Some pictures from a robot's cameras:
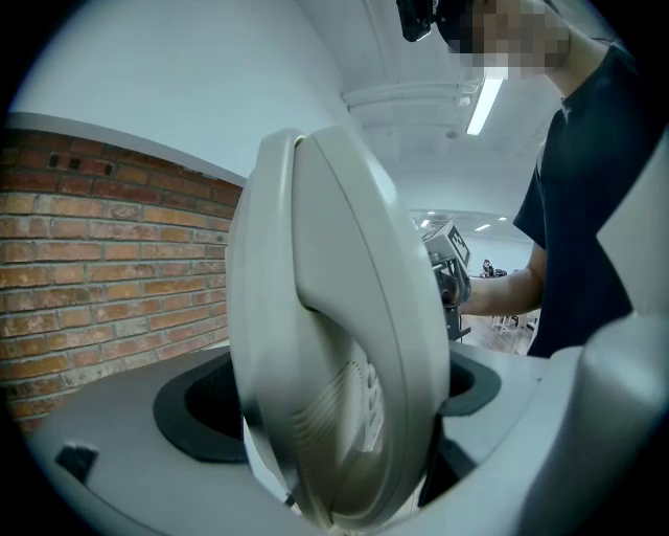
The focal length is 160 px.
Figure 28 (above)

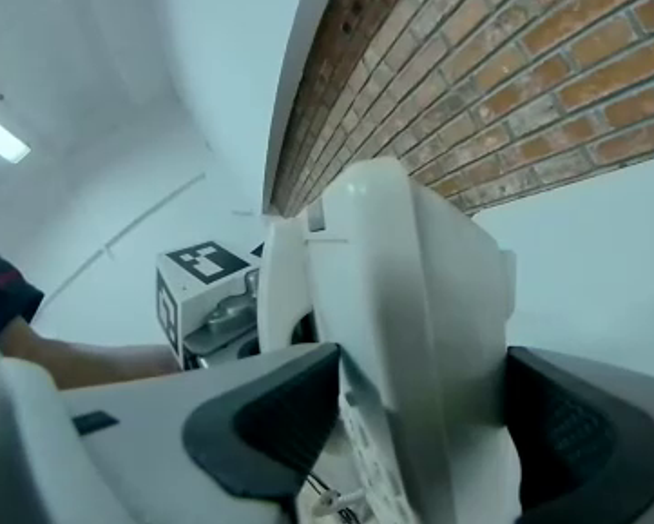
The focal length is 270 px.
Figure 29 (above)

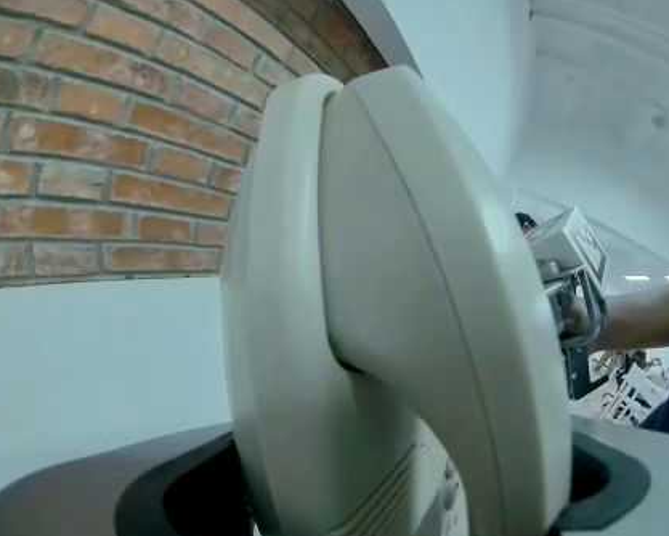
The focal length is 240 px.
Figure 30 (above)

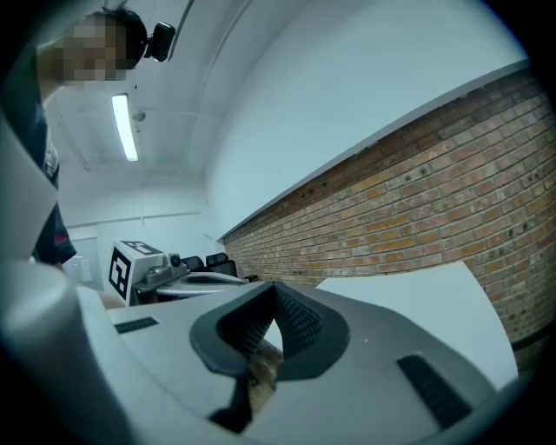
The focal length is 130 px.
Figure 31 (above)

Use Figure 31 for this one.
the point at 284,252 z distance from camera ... 1.2 metres
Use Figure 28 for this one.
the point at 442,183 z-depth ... 2.4 metres
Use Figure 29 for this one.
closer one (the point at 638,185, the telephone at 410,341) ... The telephone at 410,341
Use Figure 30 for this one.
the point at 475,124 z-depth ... 1.0 metres
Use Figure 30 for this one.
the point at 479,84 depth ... 0.8 metres
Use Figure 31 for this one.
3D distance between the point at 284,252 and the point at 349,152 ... 0.9 metres
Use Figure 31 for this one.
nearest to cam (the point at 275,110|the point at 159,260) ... The point at 159,260
